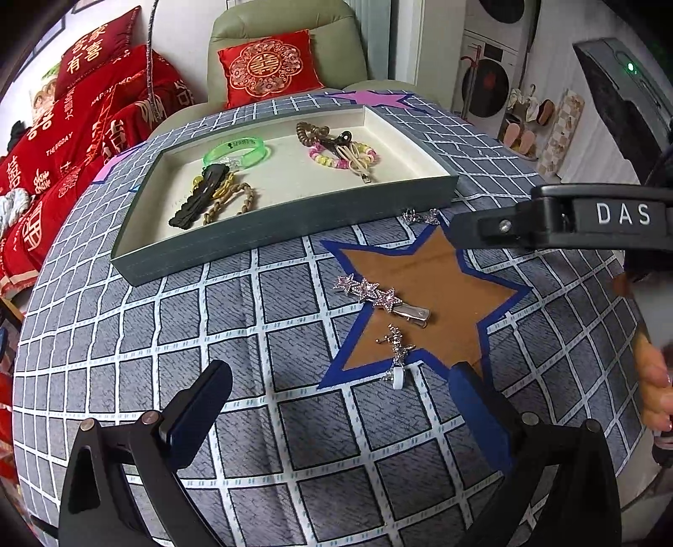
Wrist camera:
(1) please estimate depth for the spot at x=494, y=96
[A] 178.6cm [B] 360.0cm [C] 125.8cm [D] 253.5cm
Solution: [C] 125.8cm
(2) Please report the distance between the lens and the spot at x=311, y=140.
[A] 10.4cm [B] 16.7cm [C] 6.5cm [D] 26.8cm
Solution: [D] 26.8cm
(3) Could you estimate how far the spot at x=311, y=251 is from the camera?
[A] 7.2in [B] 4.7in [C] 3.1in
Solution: [A] 7.2in
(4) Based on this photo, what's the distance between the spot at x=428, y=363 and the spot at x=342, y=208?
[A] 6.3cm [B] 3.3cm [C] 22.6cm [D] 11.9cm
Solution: [D] 11.9cm
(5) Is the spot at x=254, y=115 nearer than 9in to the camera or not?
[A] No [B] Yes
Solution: [A] No
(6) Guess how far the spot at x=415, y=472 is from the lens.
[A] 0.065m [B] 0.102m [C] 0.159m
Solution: [B] 0.102m
